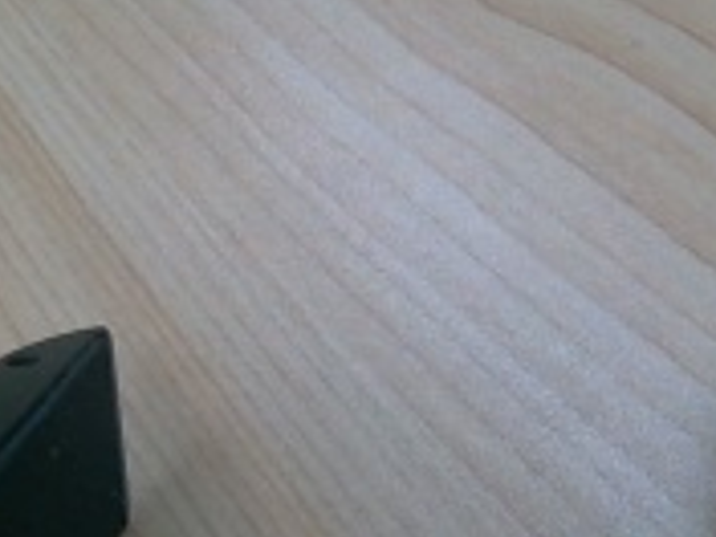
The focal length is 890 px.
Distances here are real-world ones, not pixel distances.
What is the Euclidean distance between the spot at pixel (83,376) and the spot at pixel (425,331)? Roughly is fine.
5 cm
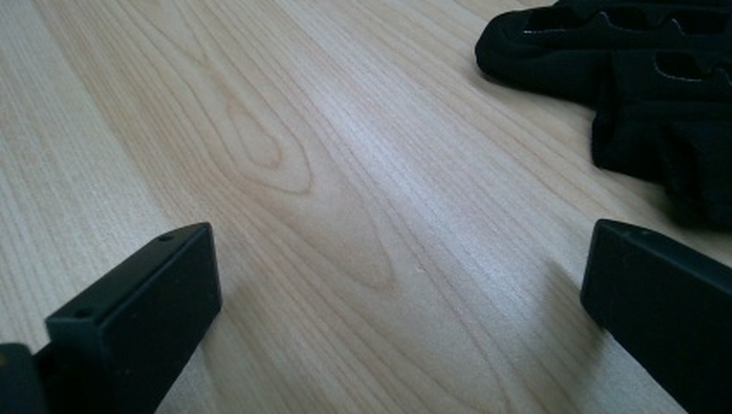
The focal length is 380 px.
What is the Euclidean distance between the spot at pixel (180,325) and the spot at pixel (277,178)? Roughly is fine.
5 cm
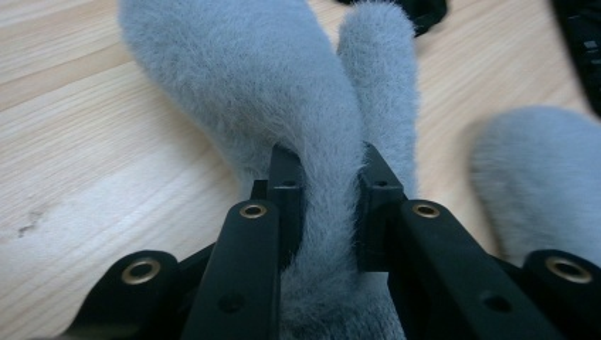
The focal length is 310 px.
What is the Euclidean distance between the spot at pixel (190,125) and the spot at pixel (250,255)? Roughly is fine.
11 cm
